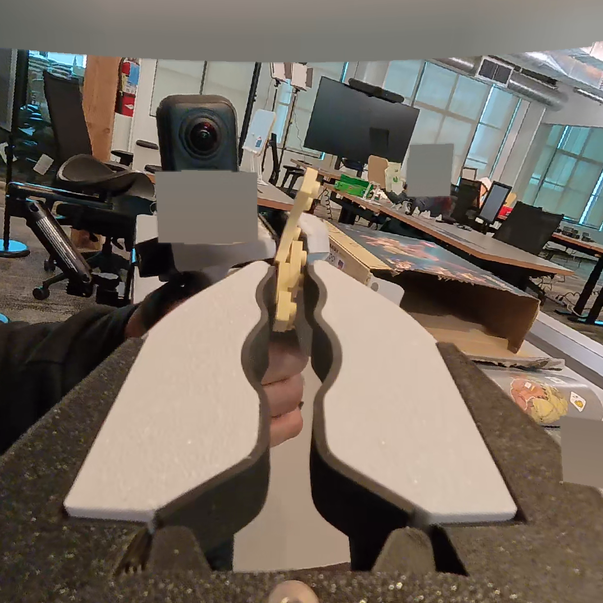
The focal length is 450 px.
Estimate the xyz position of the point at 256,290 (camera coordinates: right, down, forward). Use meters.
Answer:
(-0.011, -0.003, 0.111)

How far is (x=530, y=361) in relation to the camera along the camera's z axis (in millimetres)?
545

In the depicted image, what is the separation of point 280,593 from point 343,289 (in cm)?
7.2

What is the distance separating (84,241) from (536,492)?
2.909 m

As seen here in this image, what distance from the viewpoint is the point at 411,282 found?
0.820m

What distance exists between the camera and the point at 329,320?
102 mm

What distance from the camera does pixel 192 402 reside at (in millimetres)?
80

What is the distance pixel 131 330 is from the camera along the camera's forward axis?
11.30 inches

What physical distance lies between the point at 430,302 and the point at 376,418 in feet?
2.280

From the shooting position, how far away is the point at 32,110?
169.21 inches

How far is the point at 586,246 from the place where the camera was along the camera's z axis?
453.4 cm

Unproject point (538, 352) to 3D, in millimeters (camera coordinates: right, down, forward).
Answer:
(339, 73, 655)

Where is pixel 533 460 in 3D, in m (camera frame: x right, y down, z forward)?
(0.037, 0.025, 0.072)

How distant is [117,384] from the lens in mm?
83

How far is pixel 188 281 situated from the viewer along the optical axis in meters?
0.254
